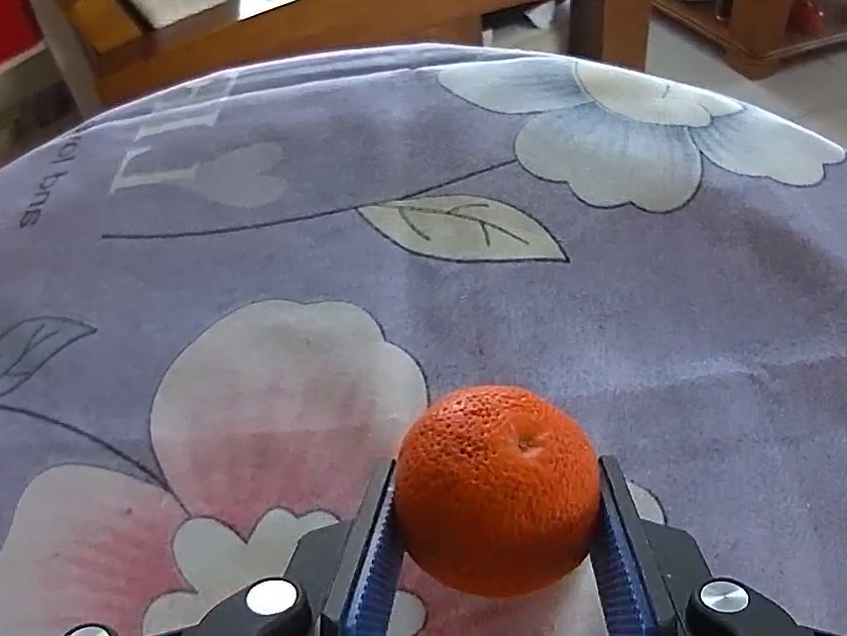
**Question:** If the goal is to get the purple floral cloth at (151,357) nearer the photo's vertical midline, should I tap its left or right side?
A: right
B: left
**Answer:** B

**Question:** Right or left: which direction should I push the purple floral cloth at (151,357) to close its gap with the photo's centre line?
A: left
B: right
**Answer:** B

